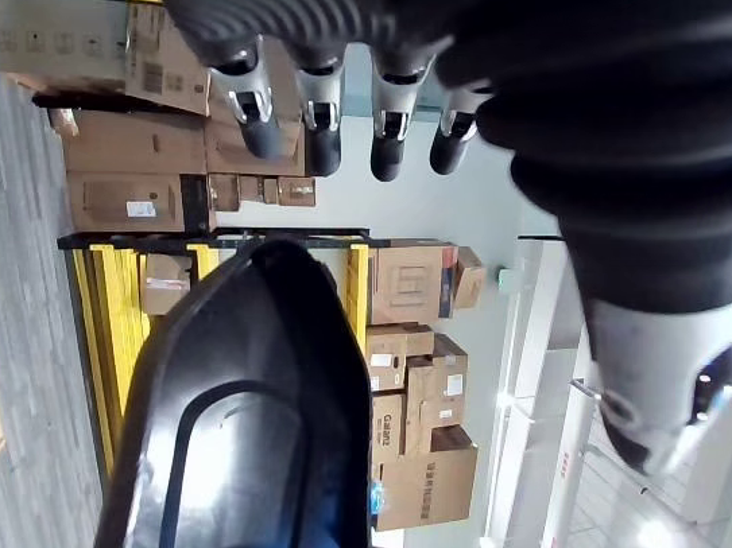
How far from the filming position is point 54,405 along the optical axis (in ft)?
4.754

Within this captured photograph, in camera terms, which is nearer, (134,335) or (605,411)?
(605,411)

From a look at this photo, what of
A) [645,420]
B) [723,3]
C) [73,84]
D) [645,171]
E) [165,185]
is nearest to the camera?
[723,3]

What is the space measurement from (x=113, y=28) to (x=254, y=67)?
1.383 m

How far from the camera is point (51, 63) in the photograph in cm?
115.3

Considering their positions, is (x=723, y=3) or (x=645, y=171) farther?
(x=645, y=171)

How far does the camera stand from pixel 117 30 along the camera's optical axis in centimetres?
116.3

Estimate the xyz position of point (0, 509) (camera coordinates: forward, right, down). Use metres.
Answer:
(1.142, -1.022, 0.661)

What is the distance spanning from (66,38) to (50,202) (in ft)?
1.882

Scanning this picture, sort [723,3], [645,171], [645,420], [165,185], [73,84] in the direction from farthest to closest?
1. [165,185]
2. [73,84]
3. [645,420]
4. [645,171]
5. [723,3]

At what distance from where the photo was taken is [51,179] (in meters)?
1.457

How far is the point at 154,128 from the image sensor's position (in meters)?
1.528

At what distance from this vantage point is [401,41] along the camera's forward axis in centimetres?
6.4

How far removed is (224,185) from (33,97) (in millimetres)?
646

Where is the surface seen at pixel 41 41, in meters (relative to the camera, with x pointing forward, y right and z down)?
(1.121, -0.869, -0.624)

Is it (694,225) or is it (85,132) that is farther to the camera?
(85,132)

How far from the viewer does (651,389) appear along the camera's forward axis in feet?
0.447

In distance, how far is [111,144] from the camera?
4.932 feet

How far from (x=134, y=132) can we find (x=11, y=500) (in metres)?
1.227

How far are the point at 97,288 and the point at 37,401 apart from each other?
0.427 m

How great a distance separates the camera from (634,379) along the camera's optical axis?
13.5 cm

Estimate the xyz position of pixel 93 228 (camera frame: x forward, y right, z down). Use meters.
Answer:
(1.551, -1.008, -0.169)

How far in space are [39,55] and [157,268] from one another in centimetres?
71.5
